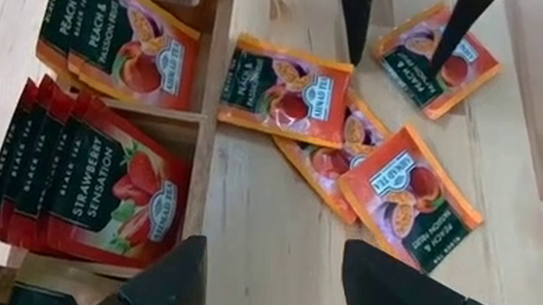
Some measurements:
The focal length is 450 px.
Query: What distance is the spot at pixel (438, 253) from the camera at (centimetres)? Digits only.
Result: 26.9
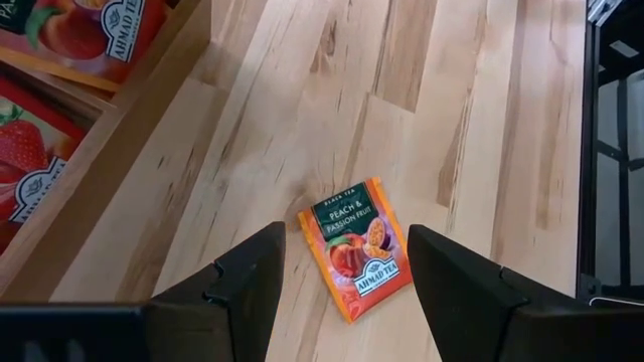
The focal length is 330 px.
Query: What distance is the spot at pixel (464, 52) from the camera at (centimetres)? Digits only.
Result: 28.6
